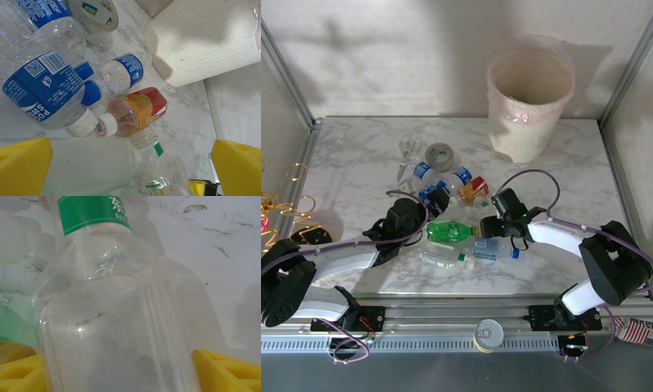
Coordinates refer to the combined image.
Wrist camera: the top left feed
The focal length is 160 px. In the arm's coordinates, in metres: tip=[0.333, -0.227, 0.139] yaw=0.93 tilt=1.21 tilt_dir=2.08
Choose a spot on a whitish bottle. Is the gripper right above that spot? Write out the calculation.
Whitish bottle: at (81, 167)
Going straight down, the gripper lands at: (72, 158)
Offset right in the picture: about 0.011 m
Offset up in the picture: about -0.007 m
Picture right, in the arm's axes = (cos(yaw), sin(yaw)) = (cos(0.93), sin(0.93)) = (0.598, 0.802)
Picture up, in the arm's axes = (-sin(yaw), cos(yaw)) = (-0.802, 0.598)
Move = offset right * picture right + offset up * picture up = 0.011 * (0.598, 0.802) + (-0.007) * (-0.802, 0.598) = (0.012, 0.005) m
Goal = tip + move = (0.333, -0.227) + (0.012, 0.005) = (0.345, -0.222) m
Length of the move = sqrt(0.012^2 + 0.005^2) = 0.013 m
Lined up (within 0.02 m)? 0.013 < 0.02, so yes
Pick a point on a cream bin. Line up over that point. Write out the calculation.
Cream bin: at (204, 40)
Going straight down, the gripper lands at: (72, 158)
Offset right in the picture: about 0.205 m
Offset up in the picture: about 0.252 m
Picture right, in the arm's axes = (cos(yaw), sin(yaw)) = (cos(0.93), sin(0.93)) = (0.598, 0.802)
Picture up, in the arm's axes = (-sin(yaw), cos(yaw)) = (-0.802, 0.598)
Move = offset right * picture right + offset up * picture up = 0.205 * (0.598, 0.802) + 0.252 * (-0.802, 0.598) = (-0.080, 0.315) m
Goal = tip + move = (0.333, -0.227) + (-0.080, 0.315) = (0.253, 0.088) m
Length of the move = sqrt((-0.080)^2 + 0.315^2) = 0.325 m
Already lined up (within 0.02 m)? 0.325 >= 0.02, so no
